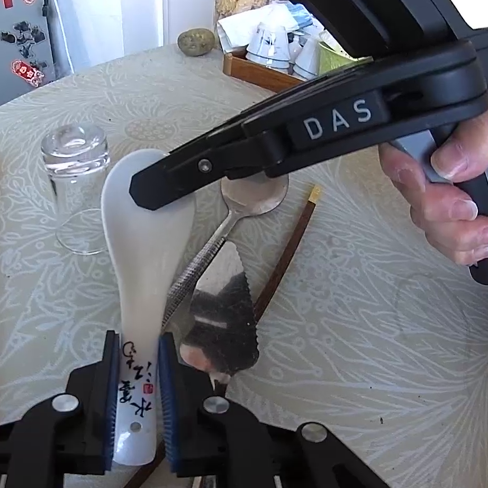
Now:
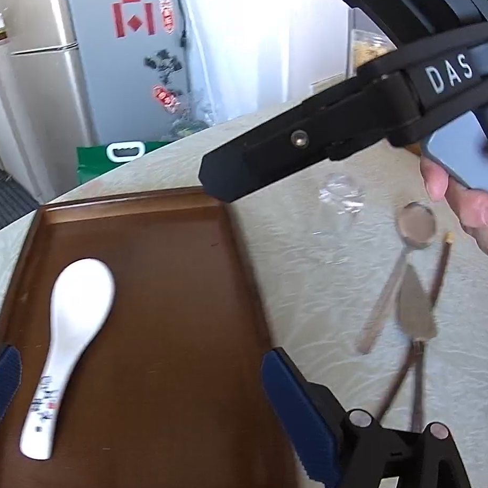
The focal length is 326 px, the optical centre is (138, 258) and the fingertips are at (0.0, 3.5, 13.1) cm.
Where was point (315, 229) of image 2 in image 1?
[86, 206]
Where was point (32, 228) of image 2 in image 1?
out of view
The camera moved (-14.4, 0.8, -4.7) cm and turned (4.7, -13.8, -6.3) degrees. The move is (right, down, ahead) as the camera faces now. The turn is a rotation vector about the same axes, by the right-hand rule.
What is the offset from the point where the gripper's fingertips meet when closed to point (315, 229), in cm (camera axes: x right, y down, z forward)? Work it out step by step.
Same point in image 1: (86, 206)
Lens distortion: too large to triangulate
Depth by eye ≈ 26.5 cm
Right of the camera ≈ 16.1 cm
Down from the camera ≈ -2.6 cm
From the fingertips = (right, down, depth) - fingertips = (16.1, -2.6, 26.5) - (0.0, 3.5, 13.1) = (16.1, -6.1, 13.4) cm
Would closing now pinch that exact spot? no
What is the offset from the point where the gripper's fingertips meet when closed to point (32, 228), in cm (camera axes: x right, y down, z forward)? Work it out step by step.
Same point in image 1: out of view, so can't triangulate
Depth by eye ≈ 28.0 cm
Right of the camera ≈ -9.5 cm
Down from the camera ≈ -2.7 cm
From the fingertips = (right, down, depth) - fingertips = (-9.5, -2.7, 28.0) - (0.0, 3.5, 13.1) = (-9.5, -6.2, 14.9) cm
Would closing now pinch that exact spot? no
